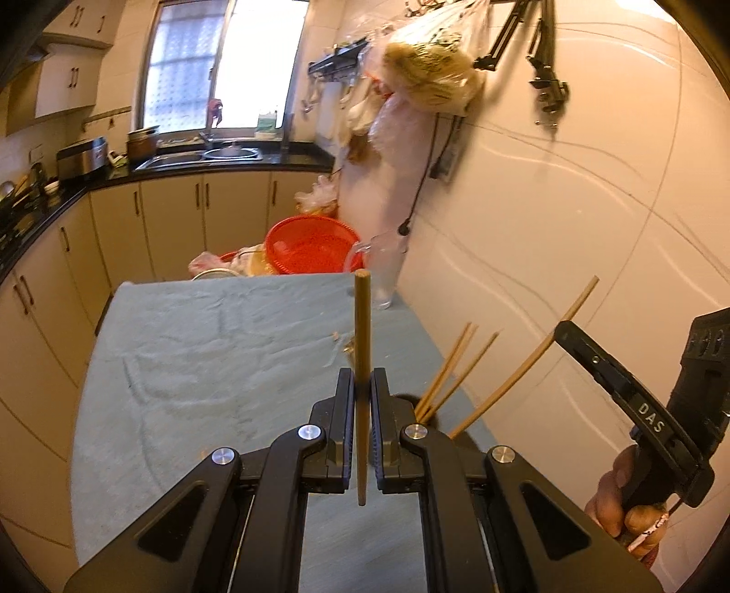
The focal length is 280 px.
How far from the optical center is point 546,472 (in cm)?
40.6

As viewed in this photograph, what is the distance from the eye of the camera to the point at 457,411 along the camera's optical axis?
45.9 cm

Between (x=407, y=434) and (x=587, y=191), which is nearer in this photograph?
(x=407, y=434)

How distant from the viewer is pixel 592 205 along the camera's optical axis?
0.32 m

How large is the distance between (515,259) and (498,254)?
0.05 metres

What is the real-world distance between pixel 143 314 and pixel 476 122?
2.793ft

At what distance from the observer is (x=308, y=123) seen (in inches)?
64.02

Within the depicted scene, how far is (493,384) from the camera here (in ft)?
1.86

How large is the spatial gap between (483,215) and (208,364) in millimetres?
625

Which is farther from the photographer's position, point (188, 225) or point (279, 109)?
point (279, 109)

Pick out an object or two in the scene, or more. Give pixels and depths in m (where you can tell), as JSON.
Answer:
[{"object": "wooden chopstick", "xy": [362, 329], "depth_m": 0.102}, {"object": "table", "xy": [205, 347], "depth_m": 0.445}, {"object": "red colander", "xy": [310, 247], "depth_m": 1.064}, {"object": "clear glass mug", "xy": [386, 269]}]

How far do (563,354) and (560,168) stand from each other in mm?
335

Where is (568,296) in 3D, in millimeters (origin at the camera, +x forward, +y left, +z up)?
(392, -360, 12)

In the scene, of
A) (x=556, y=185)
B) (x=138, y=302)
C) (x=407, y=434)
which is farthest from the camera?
(x=138, y=302)

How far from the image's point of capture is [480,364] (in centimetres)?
60.6

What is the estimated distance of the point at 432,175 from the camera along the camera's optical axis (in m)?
0.67

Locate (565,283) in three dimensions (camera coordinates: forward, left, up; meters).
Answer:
(0.397, -0.357, 0.036)

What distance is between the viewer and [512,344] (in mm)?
520
